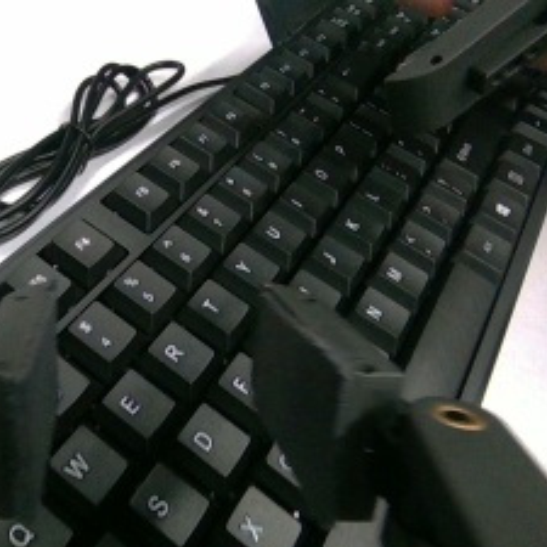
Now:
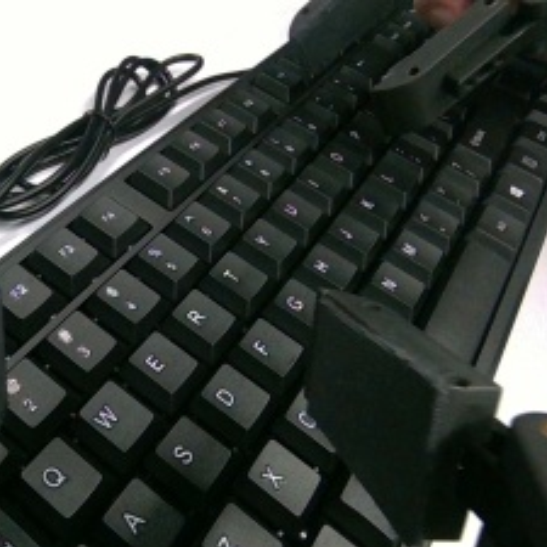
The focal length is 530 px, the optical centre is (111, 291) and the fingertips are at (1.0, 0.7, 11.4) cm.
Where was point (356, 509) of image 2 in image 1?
out of view
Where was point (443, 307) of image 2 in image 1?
[429, 335]
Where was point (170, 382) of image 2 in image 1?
[146, 425]
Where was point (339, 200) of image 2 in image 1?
[323, 221]
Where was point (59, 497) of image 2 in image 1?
out of view
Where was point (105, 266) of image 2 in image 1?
[79, 297]
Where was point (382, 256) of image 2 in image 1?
[367, 282]
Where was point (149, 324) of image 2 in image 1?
[124, 362]
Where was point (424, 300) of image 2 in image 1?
[409, 328]
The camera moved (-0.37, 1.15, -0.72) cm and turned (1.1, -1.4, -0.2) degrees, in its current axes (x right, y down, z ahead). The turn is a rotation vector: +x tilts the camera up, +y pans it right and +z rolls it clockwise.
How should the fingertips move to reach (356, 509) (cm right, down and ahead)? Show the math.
Same point in image 1: out of view, so can't triangulate
Depth by eye ≈ 11.9 cm
Right of the camera = (x - centre x) * depth / focal length = (356 - 111) * 11.9 / 530 = 5.5 cm
Down from the camera = (y - centre y) * depth / focal length = (509 - 291) * 11.9 / 530 = 4.9 cm
Offset = (right, down, depth) - fingertips = (5.5, 4.9, 11.9) - (1.0, 0.7, 11.4) = (4.5, 4.2, 0.5) cm
Between the fingers? no
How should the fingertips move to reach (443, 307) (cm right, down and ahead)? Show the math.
Same point in image 1: (429, 335)
Lens distortion: small
With the camera's turn undone = (429, 335) rotated by (-1.1, 1.4, 0.2) degrees = (447, 347)
Disparity in y = 347 - 307 = 40 px
Pixels from centre = 347 - 291 = 56 px
Depth = (focal length * move down - pixels from centre * move ahead) / disparity = (530 * 1.15 - 56 * (-0.72)) / 40 = (609.5 - (-40.32)) / 40 = 649.82 / 40 = 16.2 cm
Right of the camera = (x - centre x) * depth / focal length = (443 - 111) * 16.2 / 530 = 10.1 cm
Down from the camera = (y - centre y) * depth / focal length = (307 - 291) * 16.2 / 530 = 0.5 cm
Offset = (right, down, depth) - fingertips = (10.1, 0.5, 16.2) - (1.0, 0.7, 11.4) = (9.1, -0.2, 4.8) cm
Between the fingers? no
